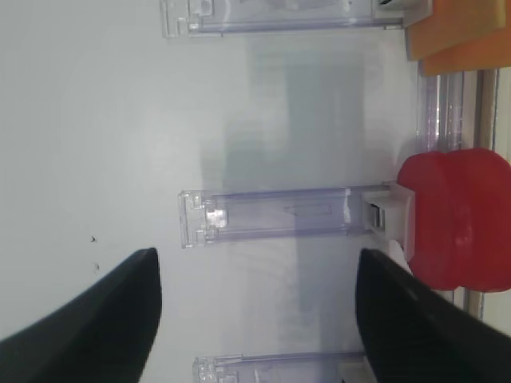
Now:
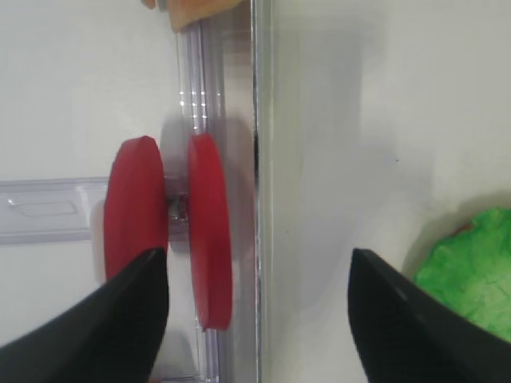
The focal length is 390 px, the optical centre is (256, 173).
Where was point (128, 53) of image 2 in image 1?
[381, 94]
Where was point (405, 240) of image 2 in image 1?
out of view
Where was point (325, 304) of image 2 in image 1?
out of view
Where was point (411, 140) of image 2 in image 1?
out of view
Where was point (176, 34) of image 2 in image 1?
[417, 79]
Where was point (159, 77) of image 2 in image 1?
[402, 110]
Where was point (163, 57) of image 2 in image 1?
[406, 95]
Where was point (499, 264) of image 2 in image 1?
out of view
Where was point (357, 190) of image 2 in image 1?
out of view
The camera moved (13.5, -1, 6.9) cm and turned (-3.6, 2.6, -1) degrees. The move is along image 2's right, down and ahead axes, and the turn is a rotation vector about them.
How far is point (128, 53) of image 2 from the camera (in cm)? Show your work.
In image 1: (381, 94)
Lens distortion: small
Corrected for the turn = (381, 94) rotated by (3.6, -2.6, 1) degrees = (365, 71)
Parallax in x = 365 - 128 = 237 px
Pixels from centre = 365 - 256 = 109 px
Depth = (focal length · move right - pixels from centre · move ahead) / parallax = (390 · 13.5 - 109 · 6.9) / 237 = (5265 - 752.1) / 237 = 4512.9 / 237 = 19.0 cm
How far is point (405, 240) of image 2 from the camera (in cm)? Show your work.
In image 1: out of view, so can't triangulate
Depth ≈ 22.5 cm
